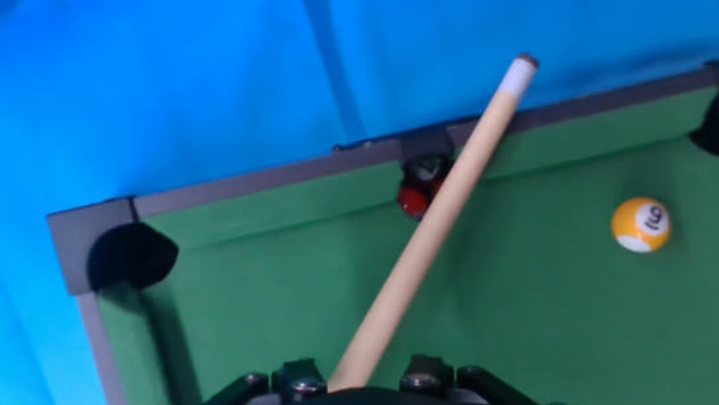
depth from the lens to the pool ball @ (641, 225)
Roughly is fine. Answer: about 0.27 metres
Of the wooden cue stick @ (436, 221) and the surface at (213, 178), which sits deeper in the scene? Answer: the surface at (213, 178)
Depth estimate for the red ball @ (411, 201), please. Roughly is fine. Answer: about 0.31 metres
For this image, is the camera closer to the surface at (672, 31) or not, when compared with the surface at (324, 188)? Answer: no
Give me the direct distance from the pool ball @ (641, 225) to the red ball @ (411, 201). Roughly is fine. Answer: about 0.11 metres
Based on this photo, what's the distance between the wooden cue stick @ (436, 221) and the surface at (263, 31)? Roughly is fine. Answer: about 0.15 metres
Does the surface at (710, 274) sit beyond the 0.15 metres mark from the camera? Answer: yes
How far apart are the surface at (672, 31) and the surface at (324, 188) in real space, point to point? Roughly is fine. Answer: about 0.22 metres
